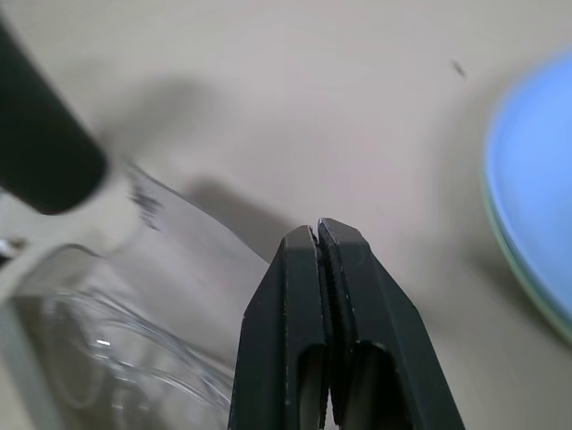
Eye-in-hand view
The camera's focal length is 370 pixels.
pixel [555, 350] range from camera (millimetres)	132
depth at pixel [550, 71] (millimetres)	179
pixel [550, 71] to pixel [555, 350] dist (millimetres)	132
nearest to cam (pixel [61, 284]|pixel [100, 333])	pixel [100, 333]
range offset pixel [485, 285] behind pixel [359, 397] (millimetres)	86
measured depth of pixel [518, 102] (millimetres)	176
range pixel [485, 285] to pixel [359, 397] (millimetres)	110
